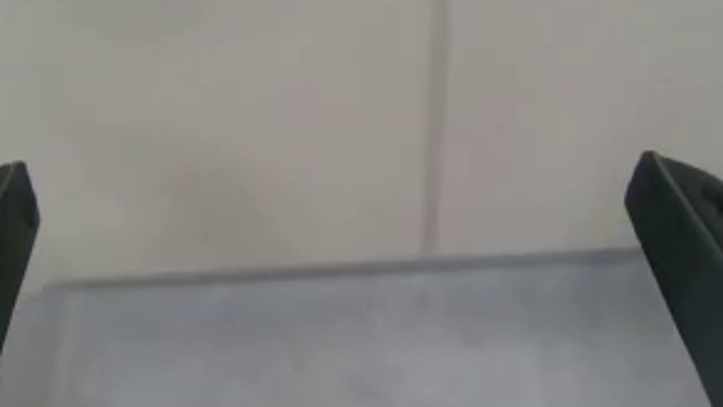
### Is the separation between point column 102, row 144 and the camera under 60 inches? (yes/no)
yes

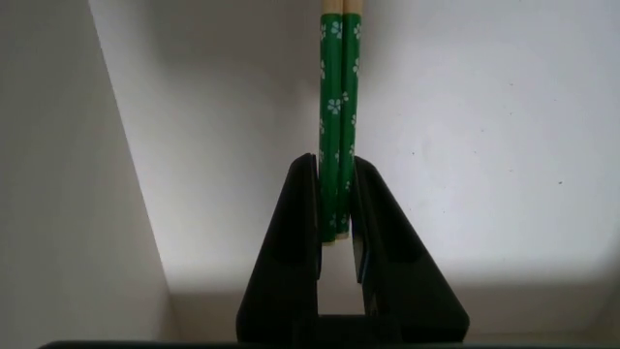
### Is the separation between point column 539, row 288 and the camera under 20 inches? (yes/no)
yes

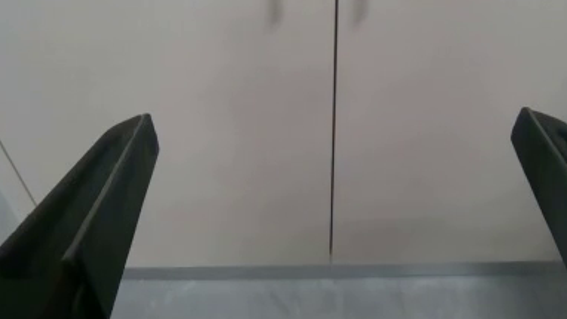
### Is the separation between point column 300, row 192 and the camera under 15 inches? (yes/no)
no

